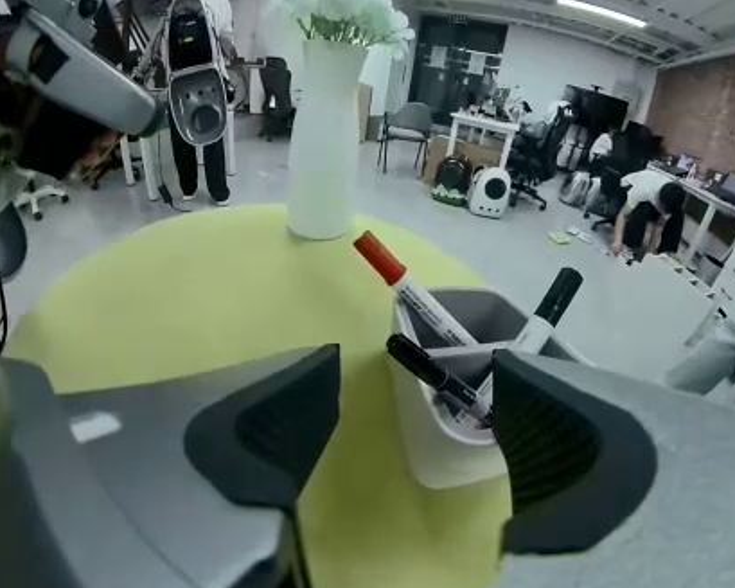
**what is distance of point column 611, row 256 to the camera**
About 165.2 cm.

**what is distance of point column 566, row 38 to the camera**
About 240.6 cm.

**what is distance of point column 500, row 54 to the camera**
About 303.7 cm.

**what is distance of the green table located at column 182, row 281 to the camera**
About 25.9 cm.

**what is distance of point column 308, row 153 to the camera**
About 27.9 cm.

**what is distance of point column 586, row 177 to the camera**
About 228.2 cm.

